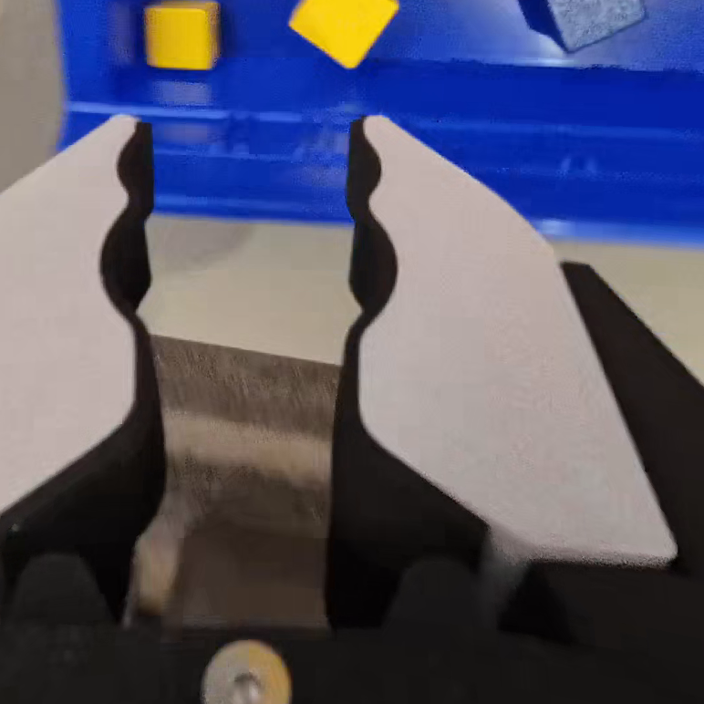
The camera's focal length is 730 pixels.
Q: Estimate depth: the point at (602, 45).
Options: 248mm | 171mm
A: 248mm
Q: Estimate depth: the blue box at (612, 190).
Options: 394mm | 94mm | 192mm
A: 192mm
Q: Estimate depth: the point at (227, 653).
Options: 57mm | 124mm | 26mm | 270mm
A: 57mm
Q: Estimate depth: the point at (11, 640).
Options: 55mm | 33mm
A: 55mm
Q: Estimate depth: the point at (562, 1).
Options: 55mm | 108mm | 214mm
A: 214mm
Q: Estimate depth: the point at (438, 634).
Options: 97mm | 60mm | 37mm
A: 60mm
